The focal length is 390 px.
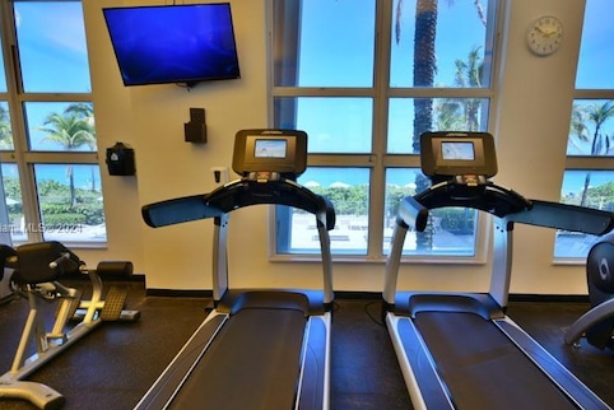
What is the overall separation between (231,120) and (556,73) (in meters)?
2.82

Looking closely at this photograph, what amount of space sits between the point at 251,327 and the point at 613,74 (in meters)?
3.84

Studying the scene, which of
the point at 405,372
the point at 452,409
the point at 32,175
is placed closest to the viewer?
the point at 452,409

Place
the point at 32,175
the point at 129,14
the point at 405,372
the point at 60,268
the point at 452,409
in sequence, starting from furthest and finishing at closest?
1. the point at 32,175
2. the point at 129,14
3. the point at 60,268
4. the point at 405,372
5. the point at 452,409

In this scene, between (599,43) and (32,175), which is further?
(32,175)

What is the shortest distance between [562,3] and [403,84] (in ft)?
4.61

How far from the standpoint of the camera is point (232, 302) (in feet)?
9.73

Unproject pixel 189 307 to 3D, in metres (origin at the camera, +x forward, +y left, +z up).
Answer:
(3.54, 1.08, -0.95)

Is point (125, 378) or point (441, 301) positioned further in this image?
point (441, 301)

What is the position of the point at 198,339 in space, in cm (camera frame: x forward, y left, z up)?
(249, 71, -88)

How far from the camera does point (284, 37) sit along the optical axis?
3.59m

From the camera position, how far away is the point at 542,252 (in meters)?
3.46

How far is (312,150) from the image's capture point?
3.65 meters

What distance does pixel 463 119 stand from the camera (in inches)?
141

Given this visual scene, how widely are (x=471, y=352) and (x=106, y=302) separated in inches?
113

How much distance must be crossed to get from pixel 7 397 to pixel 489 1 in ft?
15.0

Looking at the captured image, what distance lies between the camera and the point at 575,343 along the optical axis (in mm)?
2685

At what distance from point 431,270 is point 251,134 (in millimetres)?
2093

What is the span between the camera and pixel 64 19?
407cm

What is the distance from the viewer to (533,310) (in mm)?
3359

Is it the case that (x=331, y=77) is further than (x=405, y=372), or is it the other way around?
(x=331, y=77)

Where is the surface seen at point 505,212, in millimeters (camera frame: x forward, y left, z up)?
(2726, -1435, -54)

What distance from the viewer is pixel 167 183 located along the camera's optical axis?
366 cm
